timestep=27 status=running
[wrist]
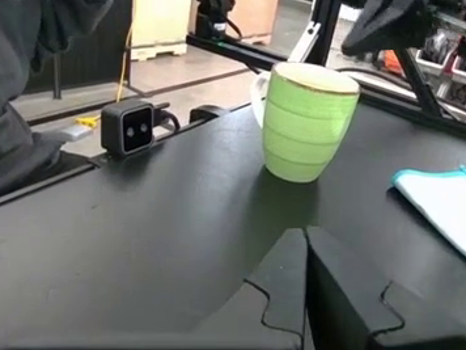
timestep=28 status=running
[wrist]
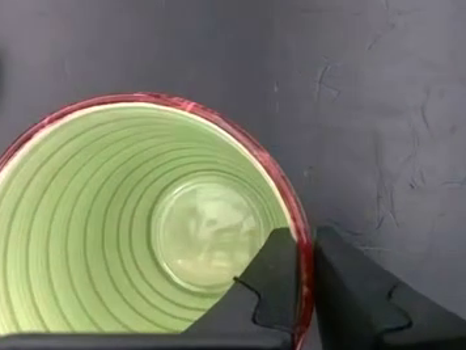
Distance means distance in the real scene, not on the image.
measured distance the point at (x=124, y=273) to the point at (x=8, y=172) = 5 centimeters.
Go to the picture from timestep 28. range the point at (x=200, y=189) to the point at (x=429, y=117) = 12 centimeters.
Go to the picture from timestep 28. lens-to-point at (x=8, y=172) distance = 12 centimeters.
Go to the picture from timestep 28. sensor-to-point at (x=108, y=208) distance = 14 centimeters.
